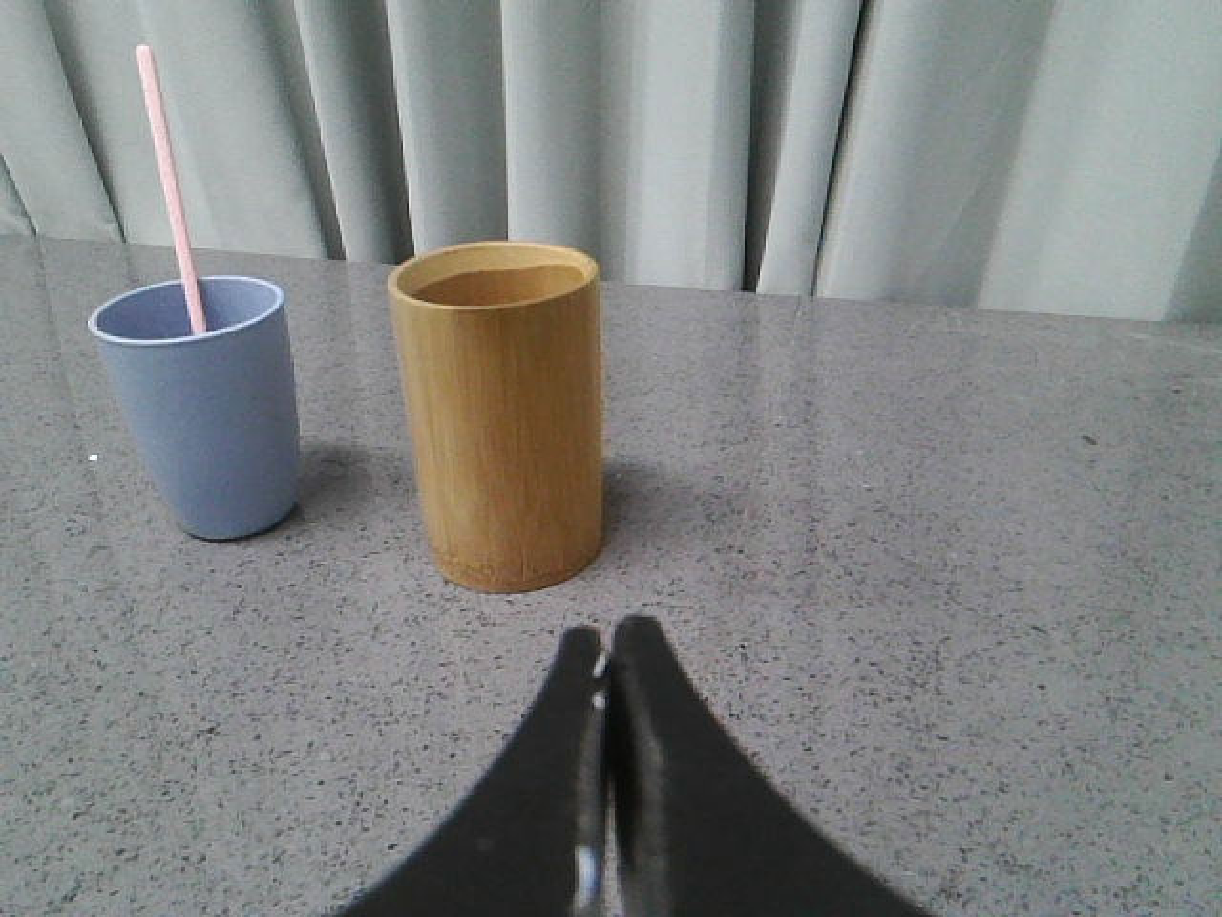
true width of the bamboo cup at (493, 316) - 8 centimeters
